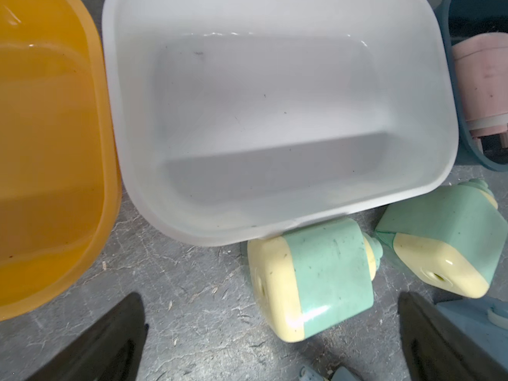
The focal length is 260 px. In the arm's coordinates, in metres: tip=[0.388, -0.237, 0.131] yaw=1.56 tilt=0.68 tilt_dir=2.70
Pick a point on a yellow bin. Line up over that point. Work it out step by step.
Yellow bin: at (8, 175)
Where the gripper would land: (221, 252)
Gap right in the image ≈ -0.139 m
Gap up in the image ≈ 0.055 m
Image right, in the arm's axes = (cos(yaw), sin(yaw)) = (cos(1.56), sin(1.56)) = (0.011, 1.000)
Image up, in the arm's axes = (-sin(yaw), cos(yaw)) = (-1.000, 0.011)
Move = gap right × image right + gap up × image up = -0.139 × (0.011, 1.000) + 0.055 × (-1.000, 0.011) = (-0.057, -0.138) m
New position = tip + move = (0.388, -0.237) + (-0.057, -0.138) = (0.331, -0.375) m
Length of the move = √((-0.057)² + (-0.138)²) = 0.149 m
Lined up to begin with (within 0.02 m)? 0.149 ≥ 0.02, so no
